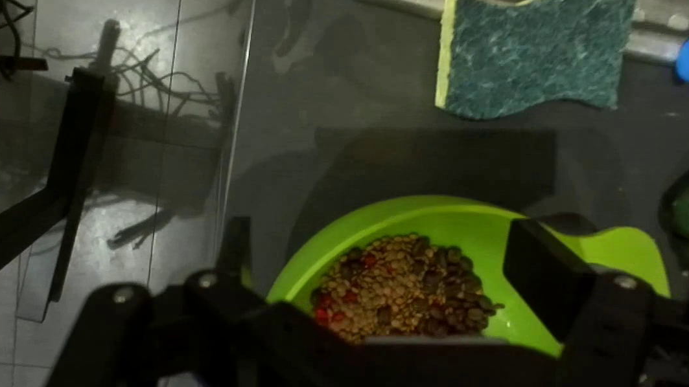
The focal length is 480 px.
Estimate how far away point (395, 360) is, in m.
0.084
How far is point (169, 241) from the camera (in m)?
1.162
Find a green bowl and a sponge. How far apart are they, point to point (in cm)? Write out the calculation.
Green bowl: at (463, 222), depth ≈ 25.9 cm
Sponge: at (529, 53), depth ≈ 27.3 cm
Gap in the image plane ≈ 10.5 cm
Depth gap = 27.3 − 25.9 = 1.4 cm
Distance = √(gap in the image plane² + depth gap²) = √(10.5² + 1.4²) = 10.6 cm
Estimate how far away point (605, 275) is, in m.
0.119
